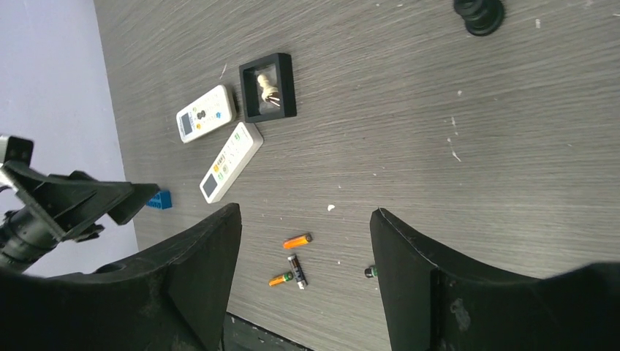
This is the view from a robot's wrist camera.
- Could you estimate how far the orange battery near <300, 240> is from the camera? [inches] Number only.
= 14.8
- Am I right that the shorter white remote near <244, 142> is wider than 3.6 in?
= no
- Can you tell me which is farther away, the stubby black peg near <489, 16> or the shorter white remote near <244, 142>?
= shorter white remote
- The shorter white remote near <244, 142> to the stubby black peg near <489, 16>, how far? [inches] Number only.
= 11.1
